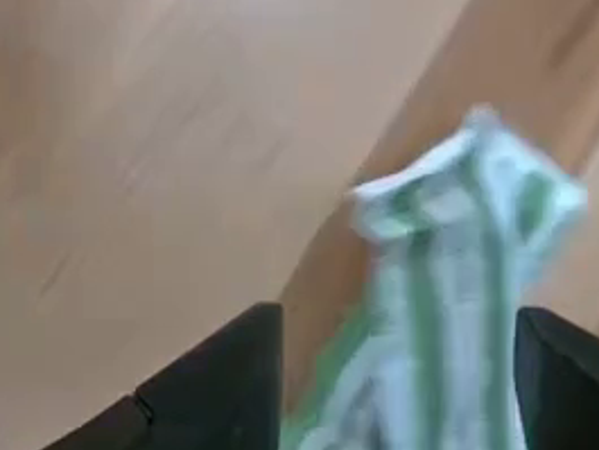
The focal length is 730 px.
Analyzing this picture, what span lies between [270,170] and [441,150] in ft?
0.111

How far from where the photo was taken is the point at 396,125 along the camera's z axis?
0.443 feet

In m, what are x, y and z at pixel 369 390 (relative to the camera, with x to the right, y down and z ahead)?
(0.013, 0.031, 0.137)

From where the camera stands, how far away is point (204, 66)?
12.1 cm

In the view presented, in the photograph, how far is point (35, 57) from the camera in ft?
0.364

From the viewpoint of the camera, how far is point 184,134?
0.121 metres

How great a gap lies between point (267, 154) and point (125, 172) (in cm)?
2.4

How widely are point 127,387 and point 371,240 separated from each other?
0.049m

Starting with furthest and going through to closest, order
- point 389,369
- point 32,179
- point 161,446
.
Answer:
point 389,369
point 32,179
point 161,446

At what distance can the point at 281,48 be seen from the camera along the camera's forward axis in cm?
12.5

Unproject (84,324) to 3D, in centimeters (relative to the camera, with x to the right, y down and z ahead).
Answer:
(-3.4, 1.6, 11.9)

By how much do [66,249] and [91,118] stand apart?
21 mm

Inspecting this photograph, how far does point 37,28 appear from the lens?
0.363 ft

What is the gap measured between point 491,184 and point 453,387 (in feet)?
0.133

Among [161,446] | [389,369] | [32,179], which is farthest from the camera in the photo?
[389,369]

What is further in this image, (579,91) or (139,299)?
(579,91)

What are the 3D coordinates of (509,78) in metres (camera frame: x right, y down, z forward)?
(0.042, -0.029, 0.143)

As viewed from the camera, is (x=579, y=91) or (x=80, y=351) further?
(x=579, y=91)

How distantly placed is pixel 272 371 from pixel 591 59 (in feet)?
0.334

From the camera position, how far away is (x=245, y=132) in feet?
0.409

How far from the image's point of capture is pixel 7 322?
0.377 ft

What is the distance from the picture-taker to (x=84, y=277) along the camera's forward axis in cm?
11.8

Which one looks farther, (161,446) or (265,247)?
(265,247)
